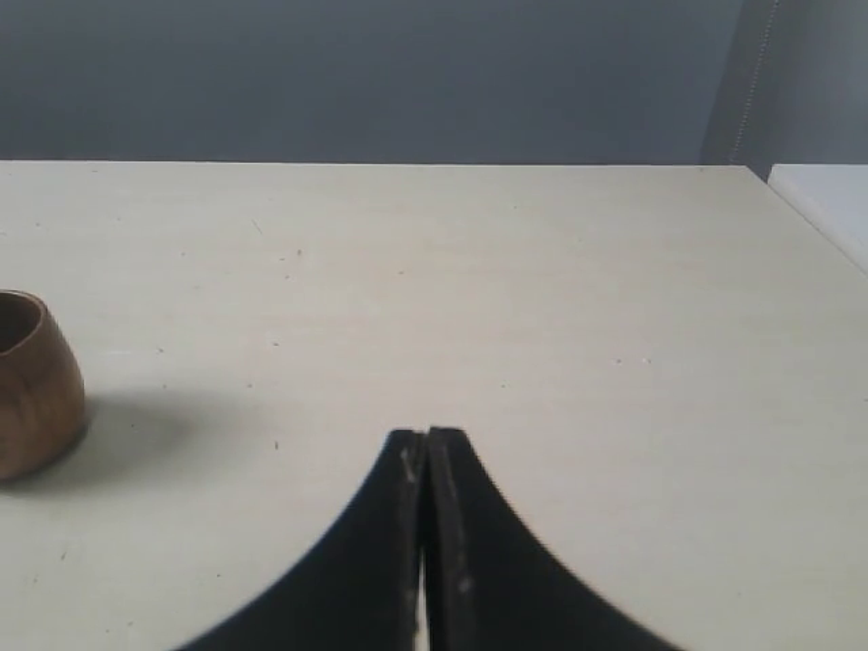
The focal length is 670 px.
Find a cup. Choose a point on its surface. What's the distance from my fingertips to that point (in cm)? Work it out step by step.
Where the fingertips would meet: at (429, 475), depth ≈ 12.0 cm
Cup: at (34, 387), depth ≈ 30.7 cm
Forward = object depth - fingertip depth = 30.7 - 12.0 = 18.7 cm
Right of the fingertips ≈ -18.0 cm
Down from the fingertips ≈ 0.9 cm
Distance = √(forward² + right² + down²) = √(18.7² + (-18.0)² + 0.9²) = 26.0 cm
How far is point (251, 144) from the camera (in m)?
0.87
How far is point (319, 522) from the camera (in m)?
0.31
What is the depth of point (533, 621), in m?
0.06
